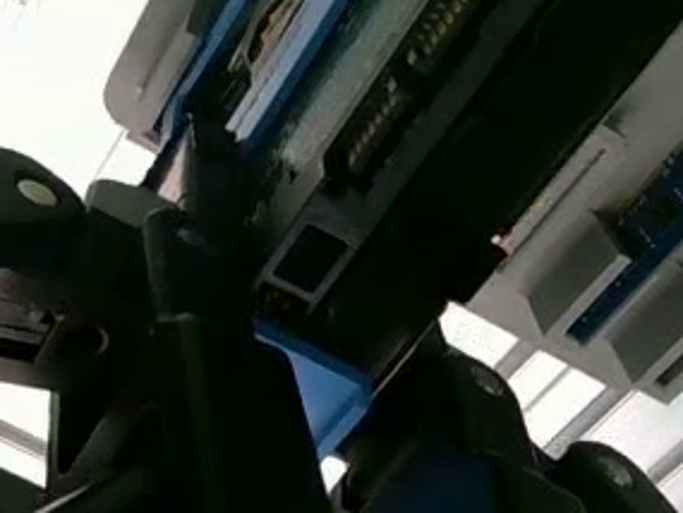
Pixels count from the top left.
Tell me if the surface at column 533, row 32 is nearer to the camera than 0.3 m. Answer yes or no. Yes.
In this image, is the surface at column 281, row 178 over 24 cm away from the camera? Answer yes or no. No.
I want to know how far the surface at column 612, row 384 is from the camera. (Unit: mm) The surface at column 612, row 384 sits about 340 mm away.
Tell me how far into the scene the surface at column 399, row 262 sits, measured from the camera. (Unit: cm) The depth is 12.0 cm.
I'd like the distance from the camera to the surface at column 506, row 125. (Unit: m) The camera is 0.112 m from the surface at column 506, row 125.
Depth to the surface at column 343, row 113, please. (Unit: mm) 120 mm or so.
